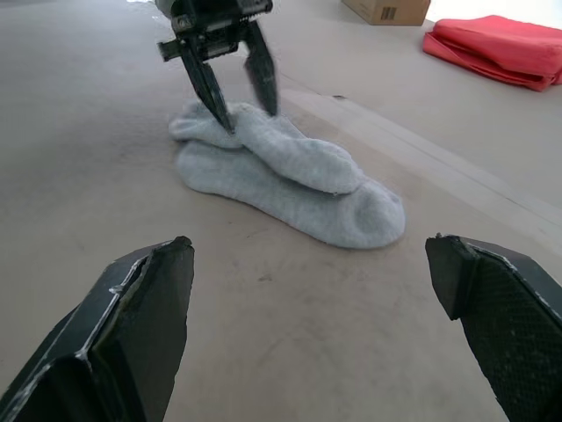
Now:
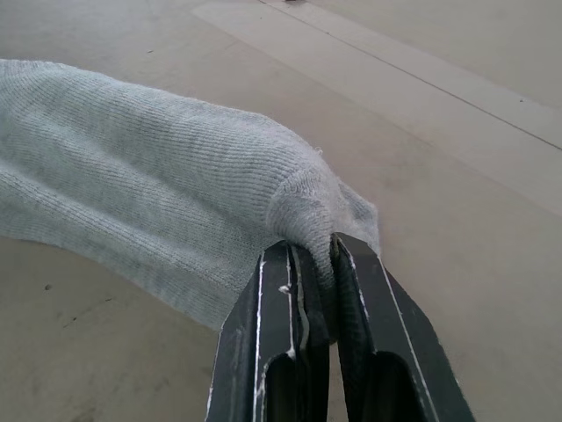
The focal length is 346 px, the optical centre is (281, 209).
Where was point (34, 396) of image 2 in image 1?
[235, 268]
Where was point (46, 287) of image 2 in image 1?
[230, 222]
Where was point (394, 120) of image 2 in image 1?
[404, 165]
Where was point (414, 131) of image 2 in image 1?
[415, 171]
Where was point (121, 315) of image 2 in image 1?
[276, 235]
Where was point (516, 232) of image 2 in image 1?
[470, 220]
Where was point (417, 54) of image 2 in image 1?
[413, 134]
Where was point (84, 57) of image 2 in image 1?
hidden
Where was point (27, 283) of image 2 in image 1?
[215, 219]
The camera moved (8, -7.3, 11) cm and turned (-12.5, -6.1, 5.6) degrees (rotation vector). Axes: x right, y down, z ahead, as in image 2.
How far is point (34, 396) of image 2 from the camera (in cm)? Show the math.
Same point in image 1: (235, 268)
Lens distortion: small
Corrected for the turn = (235, 268) rotated by (12.5, 6.1, -5.6) degrees = (275, 194)
Parallax in x = 275 - 34 = 241 px
Pixels from centre = 275 - 281 = -6 px
Depth = (focal length · move right - pixels from centre · move ahead) / parallax = (346 · 8 - (-6) · 11) / 241 = (2768 - (-66)) / 241 = 2834 / 241 = 11.8 cm
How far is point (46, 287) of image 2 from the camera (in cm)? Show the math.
Same point in image 1: (230, 222)
Lens distortion: small
Corrected for the turn = (230, 222) rotated by (12.5, 6.1, -5.6) degrees = (265, 149)
Parallax in x = 265 - 46 = 219 px
Pixels from centre = 265 - 281 = -16 px
Depth = (focal length · move right - pixels from centre · move ahead) / parallax = (346 · 8 - (-16) · 11) / 219 = (2768 - (-176)) / 219 = 2944 / 219 = 13.4 cm
